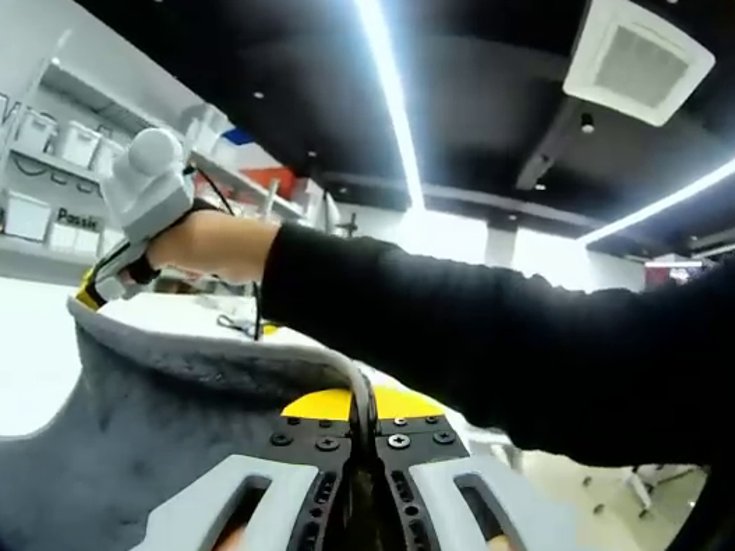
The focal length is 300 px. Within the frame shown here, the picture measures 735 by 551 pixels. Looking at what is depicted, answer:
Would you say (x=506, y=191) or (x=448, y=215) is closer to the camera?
(x=506, y=191)

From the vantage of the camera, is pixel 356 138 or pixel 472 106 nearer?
pixel 472 106

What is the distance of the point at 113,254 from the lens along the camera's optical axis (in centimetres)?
18.5

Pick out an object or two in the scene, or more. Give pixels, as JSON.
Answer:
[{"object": "black sleeve", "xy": [506, 341]}]

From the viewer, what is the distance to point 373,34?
1.461 meters

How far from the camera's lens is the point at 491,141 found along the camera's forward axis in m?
2.930

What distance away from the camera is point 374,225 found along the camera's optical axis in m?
5.940

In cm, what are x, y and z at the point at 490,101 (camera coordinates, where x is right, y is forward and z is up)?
(117.9, 226.5, 161.7)

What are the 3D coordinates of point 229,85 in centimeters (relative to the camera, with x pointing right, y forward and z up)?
(-144.9, 239.2, 197.6)

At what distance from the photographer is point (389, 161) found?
12.986ft

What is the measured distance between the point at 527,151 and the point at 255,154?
373.7cm

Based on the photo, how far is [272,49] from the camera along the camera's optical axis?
75.09 inches

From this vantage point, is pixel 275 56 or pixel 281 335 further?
pixel 275 56

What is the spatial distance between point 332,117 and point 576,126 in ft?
8.790

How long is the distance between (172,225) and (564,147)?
3.588 m

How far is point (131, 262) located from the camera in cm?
18.6

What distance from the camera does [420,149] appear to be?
3587mm

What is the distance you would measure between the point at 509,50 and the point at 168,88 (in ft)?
10.394
